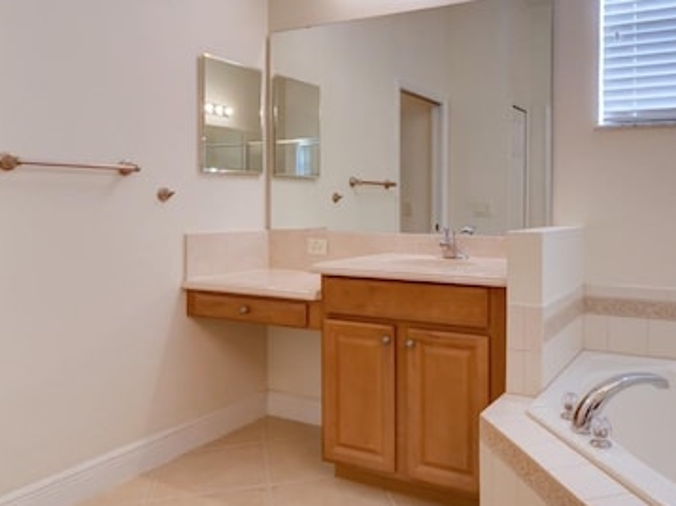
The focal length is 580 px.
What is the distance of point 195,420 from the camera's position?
2739 mm

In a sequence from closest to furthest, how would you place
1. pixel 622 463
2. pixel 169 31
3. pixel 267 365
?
pixel 622 463, pixel 169 31, pixel 267 365

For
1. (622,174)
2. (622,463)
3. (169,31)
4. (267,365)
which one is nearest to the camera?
(622,463)

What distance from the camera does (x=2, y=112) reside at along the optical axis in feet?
6.60

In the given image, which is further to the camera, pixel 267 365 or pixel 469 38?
pixel 267 365

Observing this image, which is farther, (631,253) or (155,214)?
(155,214)

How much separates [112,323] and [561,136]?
6.13ft

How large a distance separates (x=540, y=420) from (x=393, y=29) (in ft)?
5.92

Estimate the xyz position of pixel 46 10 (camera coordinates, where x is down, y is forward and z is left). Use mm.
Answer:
(-826, 2095, 961)

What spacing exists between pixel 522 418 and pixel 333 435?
3.00 ft

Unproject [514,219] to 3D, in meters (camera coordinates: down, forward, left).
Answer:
(-0.13, 2.25, -0.72)

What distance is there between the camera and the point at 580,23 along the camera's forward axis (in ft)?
6.76

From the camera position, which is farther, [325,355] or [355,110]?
[355,110]

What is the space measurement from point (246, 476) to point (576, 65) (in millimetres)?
2083

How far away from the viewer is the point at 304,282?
2.61 m

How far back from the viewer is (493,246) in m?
2.31

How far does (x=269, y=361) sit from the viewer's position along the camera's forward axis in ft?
10.2

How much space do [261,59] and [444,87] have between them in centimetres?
102

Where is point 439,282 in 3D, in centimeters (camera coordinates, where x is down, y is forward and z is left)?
(10, 194, -35)

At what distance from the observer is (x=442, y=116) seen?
242cm

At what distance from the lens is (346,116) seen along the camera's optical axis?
2725mm

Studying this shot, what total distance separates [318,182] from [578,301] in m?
1.36

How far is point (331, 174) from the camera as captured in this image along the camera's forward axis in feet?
9.17
